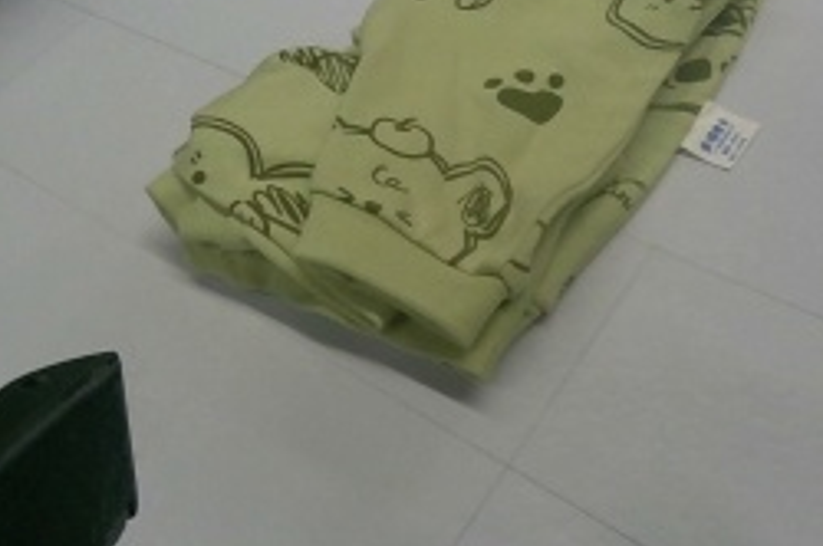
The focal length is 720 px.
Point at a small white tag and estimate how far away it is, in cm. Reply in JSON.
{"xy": [722, 136], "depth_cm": 25.9}
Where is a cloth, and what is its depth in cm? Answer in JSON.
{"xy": [406, 182], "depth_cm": 23.1}
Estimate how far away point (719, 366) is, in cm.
21.6
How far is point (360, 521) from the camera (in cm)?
20.7
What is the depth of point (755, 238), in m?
0.238
